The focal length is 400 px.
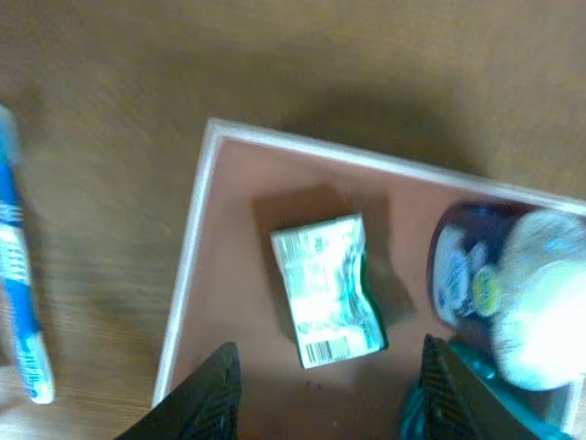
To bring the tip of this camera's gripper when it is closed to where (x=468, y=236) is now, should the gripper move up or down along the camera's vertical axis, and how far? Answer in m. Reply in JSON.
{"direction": "up", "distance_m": 0.026}

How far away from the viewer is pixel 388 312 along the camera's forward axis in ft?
0.88

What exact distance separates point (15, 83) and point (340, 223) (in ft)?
0.73

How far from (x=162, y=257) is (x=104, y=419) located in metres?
0.12

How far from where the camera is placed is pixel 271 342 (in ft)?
0.88

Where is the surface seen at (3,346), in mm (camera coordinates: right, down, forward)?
(-189, 83, 268)

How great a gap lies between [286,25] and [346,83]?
0.05 m

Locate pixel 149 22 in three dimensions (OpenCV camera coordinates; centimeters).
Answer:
(-9.2, -12.7, 25.8)

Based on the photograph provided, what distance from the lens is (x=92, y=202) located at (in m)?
0.26

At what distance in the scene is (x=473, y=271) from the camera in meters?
0.20

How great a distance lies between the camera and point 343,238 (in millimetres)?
235

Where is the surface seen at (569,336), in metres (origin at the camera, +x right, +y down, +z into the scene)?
(0.104, 0.044, 0.142)

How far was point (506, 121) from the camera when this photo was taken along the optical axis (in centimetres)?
26.4

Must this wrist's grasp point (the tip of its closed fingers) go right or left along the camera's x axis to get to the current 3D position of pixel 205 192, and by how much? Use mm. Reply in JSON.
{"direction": "left", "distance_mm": 44}

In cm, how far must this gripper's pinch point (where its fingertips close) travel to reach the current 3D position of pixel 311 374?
19.0

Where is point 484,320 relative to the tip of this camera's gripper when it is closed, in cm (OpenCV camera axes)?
(8.7, 1.4, 9.2)

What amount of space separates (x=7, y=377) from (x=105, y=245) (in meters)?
0.11

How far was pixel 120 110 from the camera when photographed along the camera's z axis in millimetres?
261

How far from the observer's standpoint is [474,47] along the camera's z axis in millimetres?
261

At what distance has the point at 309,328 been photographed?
0.780 ft

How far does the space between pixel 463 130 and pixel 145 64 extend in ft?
0.70

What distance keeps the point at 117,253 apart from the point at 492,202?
0.23 meters
